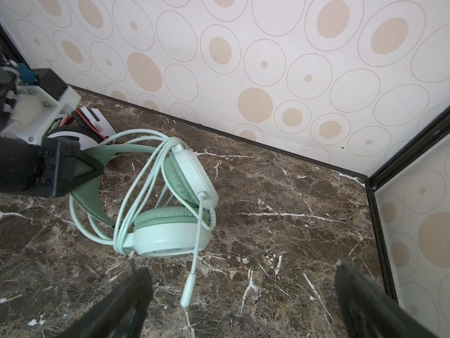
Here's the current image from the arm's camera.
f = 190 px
[request] How far does the hand have to reach forward to get level with the mint-green headset near <171, 230>?
A) 10.2 centimetres
B) 19.4 centimetres
[reply] A
[request] I'm aiming for the mint-green headset near <171, 230>: left or right from here?
A) left
B) right
[reply] A
